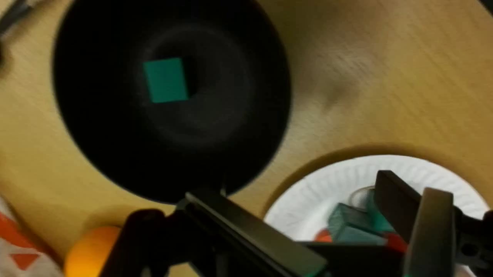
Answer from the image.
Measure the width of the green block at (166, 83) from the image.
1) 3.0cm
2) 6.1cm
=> 1) 3.0cm
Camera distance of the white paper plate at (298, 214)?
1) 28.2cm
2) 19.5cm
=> 1) 28.2cm
